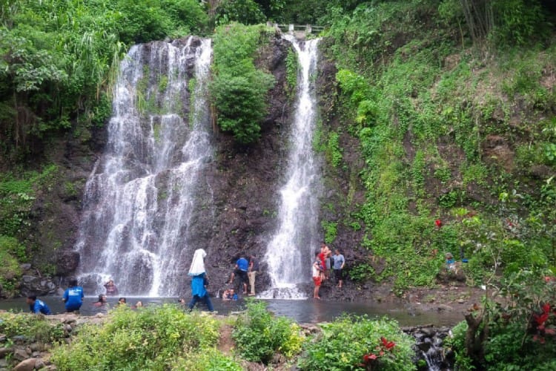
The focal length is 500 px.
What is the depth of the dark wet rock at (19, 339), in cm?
873.4
